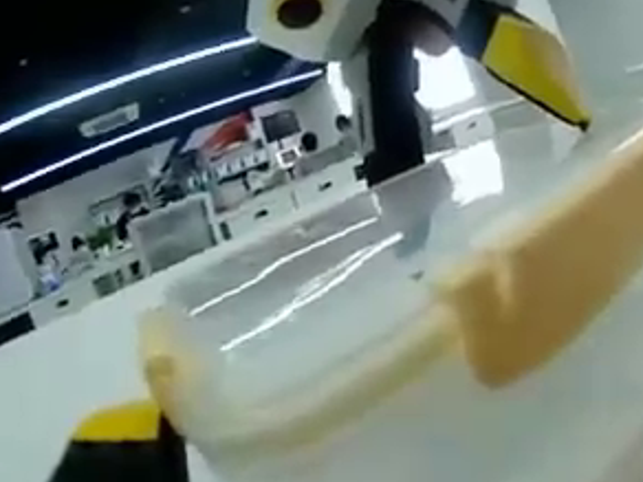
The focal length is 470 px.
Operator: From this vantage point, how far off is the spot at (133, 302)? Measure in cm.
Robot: 65.4 centimeters
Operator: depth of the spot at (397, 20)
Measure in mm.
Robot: 208 millimeters
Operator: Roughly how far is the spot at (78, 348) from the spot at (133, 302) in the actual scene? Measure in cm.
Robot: 20.1 centimeters
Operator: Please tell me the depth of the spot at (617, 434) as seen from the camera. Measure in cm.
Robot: 11.8 centimeters
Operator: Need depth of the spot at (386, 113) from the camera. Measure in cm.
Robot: 22.9 centimeters
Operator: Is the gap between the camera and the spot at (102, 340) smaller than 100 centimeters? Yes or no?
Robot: yes
